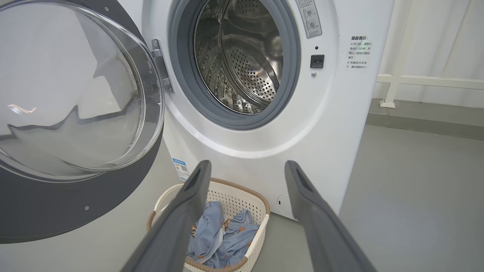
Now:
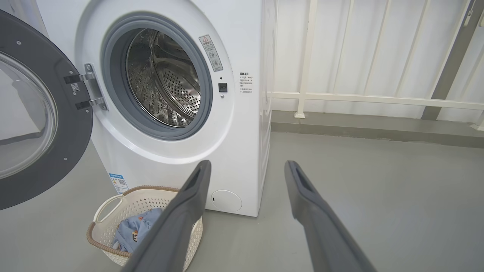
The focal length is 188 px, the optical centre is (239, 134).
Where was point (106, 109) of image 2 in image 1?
[171, 91]
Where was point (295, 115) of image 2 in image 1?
[382, 103]
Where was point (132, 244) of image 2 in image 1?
[190, 239]
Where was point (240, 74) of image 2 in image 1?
[352, 39]
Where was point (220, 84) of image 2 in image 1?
[313, 57]
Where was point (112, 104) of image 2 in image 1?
[178, 86]
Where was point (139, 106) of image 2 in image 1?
[205, 89]
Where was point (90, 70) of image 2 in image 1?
[157, 46]
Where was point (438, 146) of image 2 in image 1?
out of view
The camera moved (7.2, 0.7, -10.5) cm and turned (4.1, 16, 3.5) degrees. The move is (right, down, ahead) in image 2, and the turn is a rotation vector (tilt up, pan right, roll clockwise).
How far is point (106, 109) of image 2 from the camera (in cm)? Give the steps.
In image 1: (171, 91)
Lens distortion: small
Corrected for the turn = (171, 91) rotated by (-4.1, -16, -3.5) degrees = (102, 106)
Disparity in x = 102 − 106 = -4 px, too small to triangulate
Estimated depth ≈ 56.5 cm
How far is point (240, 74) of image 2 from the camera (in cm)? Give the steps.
In image 1: (352, 39)
Lens distortion: small
Corrected for the turn = (352, 39) rotated by (-4.1, -16, -3.5) degrees = (283, 60)
Disparity in x = 283 − 240 = 43 px
Pixels from centre = 283 − 239 = 44 px
Depth = (focal length × move right − pixels from centre × move ahead) ÷ disparity = (188 × 7.2 − 44 × (-10.5)) ÷ 43 = (1353.6 − (-462)) ÷ 43 = 1815.6 ÷ 43 = 42.2 cm
